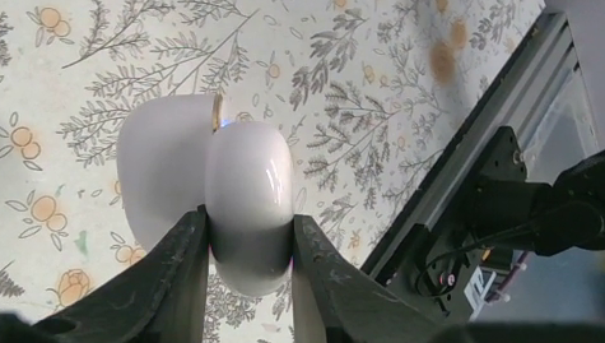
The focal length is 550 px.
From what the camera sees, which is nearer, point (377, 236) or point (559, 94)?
point (377, 236)

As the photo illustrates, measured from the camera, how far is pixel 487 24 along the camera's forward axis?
56.4 cm

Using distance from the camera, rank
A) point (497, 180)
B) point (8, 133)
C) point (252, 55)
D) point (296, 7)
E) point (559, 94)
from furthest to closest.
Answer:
point (559, 94), point (497, 180), point (296, 7), point (252, 55), point (8, 133)

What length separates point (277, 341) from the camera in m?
0.372

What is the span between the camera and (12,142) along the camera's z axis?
249mm

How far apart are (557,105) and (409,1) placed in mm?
305

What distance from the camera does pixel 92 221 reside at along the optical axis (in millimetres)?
278

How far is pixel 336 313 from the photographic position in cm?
8.2

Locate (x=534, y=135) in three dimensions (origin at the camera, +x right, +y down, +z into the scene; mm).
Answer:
(258, -40, 635)

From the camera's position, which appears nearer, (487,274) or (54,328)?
(54,328)

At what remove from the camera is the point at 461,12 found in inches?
20.85

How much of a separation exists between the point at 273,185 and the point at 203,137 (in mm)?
25

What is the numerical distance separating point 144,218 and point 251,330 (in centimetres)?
22.8

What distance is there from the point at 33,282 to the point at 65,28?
12.7 cm

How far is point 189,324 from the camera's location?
0.099 m

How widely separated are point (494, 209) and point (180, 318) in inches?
17.99

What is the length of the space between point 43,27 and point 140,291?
21.7 centimetres

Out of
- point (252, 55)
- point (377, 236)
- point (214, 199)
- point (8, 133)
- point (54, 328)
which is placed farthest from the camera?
point (377, 236)

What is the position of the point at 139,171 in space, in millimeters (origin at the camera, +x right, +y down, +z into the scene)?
(-43, 0, 141)

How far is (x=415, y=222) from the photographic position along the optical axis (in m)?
0.479

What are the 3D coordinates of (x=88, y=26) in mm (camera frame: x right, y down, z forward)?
(-112, -76, 274)

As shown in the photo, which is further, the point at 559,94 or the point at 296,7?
the point at 559,94

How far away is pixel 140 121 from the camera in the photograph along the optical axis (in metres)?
0.141
